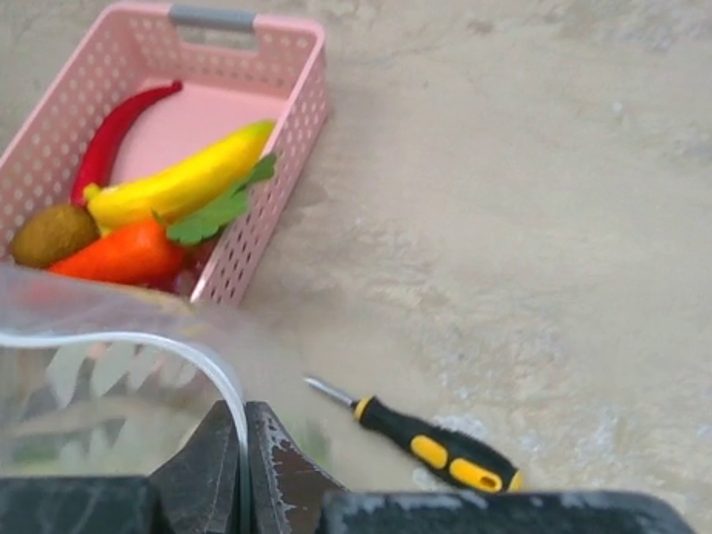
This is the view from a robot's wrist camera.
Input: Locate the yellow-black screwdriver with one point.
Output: (428, 439)
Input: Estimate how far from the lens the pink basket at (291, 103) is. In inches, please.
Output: 18.4
